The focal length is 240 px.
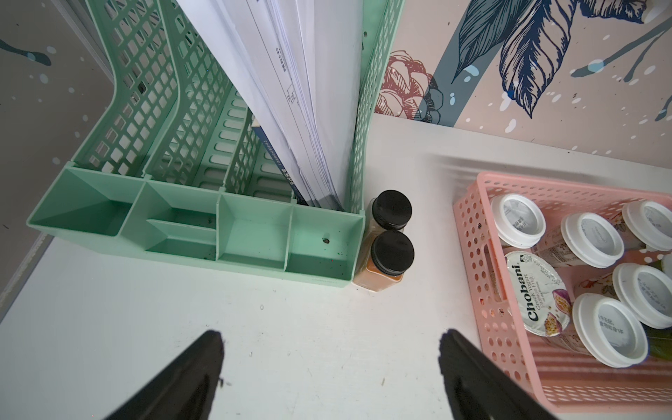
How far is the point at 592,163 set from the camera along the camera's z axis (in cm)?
49.2

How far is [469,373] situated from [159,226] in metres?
0.321

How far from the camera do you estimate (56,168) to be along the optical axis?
0.353 metres

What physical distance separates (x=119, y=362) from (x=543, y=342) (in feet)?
1.728

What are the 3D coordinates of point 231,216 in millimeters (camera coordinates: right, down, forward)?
(-126, 13, 298)

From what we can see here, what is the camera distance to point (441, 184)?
41.7cm

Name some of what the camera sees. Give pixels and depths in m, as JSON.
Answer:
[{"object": "basket", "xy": [473, 233], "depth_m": 0.337}]

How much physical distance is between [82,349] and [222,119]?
336 millimetres

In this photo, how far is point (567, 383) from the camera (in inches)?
11.89

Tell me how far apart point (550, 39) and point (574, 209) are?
0.845 feet

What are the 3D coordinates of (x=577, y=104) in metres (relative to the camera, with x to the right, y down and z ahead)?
(0.461, -0.176, 0.442)

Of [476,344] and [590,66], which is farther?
[590,66]

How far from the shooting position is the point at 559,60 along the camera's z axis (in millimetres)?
386

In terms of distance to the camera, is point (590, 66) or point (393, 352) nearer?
point (393, 352)

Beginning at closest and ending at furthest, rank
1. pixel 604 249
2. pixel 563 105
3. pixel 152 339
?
1. pixel 152 339
2. pixel 604 249
3. pixel 563 105

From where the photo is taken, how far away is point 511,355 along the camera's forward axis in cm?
26.2

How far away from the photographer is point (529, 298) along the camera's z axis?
0.949ft

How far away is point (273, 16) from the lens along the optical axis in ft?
0.506
